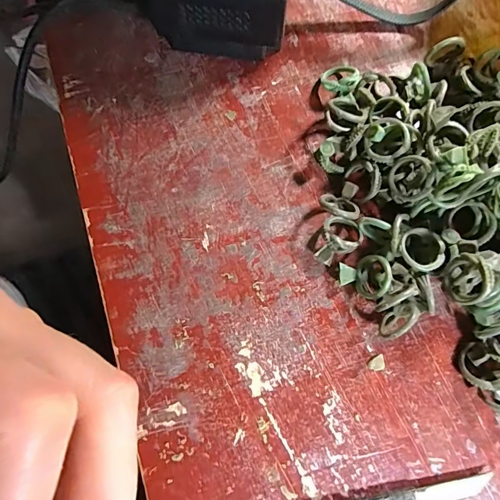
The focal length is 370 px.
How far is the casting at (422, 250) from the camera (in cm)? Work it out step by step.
Edges: (399, 249), (445, 249)
Physical size ≈ 2.4 cm
Apparent size = 445 - 399 = 46 px
Depth = focal length * physical size / apparent size = 370 * 2.4 / 46 = 19.3 cm
